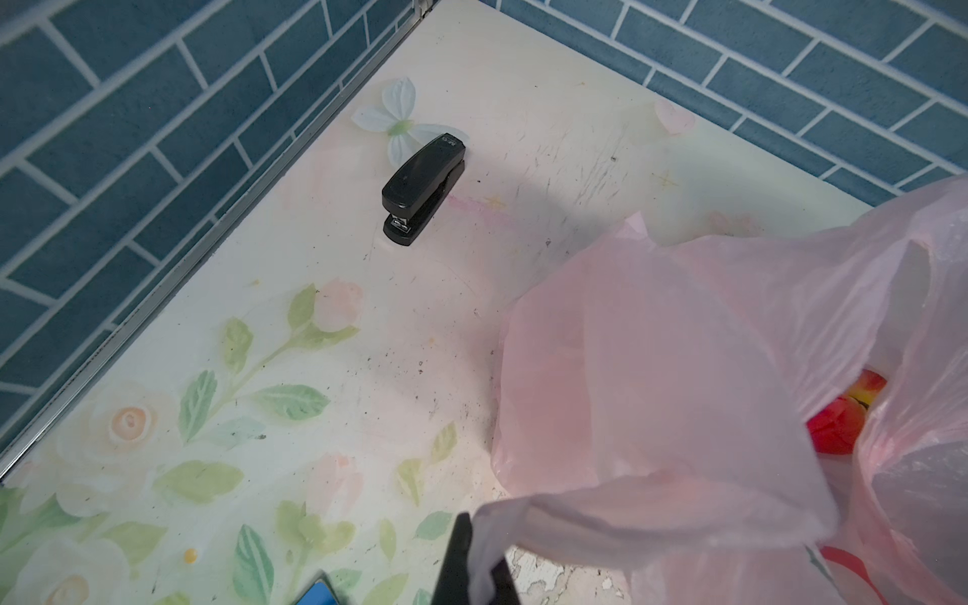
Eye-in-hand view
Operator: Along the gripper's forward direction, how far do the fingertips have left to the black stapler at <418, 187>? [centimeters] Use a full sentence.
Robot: Ignoring sideways offset, the black stapler at <418, 187> is ahead of the fingertips along the gripper's axis by 24.1 cm.
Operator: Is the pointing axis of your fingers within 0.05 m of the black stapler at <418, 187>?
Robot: No.
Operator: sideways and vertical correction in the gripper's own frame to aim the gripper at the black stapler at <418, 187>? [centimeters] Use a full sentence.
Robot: In the gripper frame, pointing the fingers straight at the black stapler at <418, 187> calls for a shift of 4.0 cm to the left and 6.0 cm up.
